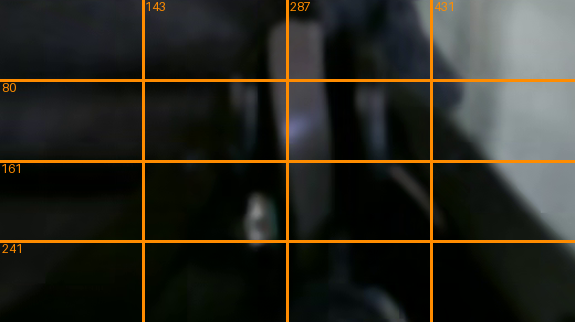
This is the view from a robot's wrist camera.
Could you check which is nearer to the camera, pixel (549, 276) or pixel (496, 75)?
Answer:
Pixel (549, 276).
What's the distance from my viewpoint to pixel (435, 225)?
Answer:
0.076 m.
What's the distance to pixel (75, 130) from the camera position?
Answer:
0.157 m.
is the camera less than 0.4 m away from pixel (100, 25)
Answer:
Yes.
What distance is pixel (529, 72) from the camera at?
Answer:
0.154 m.
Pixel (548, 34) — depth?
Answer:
0.154 m.
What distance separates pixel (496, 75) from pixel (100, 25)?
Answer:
0.104 m.
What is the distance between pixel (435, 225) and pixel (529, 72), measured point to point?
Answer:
0.096 m.
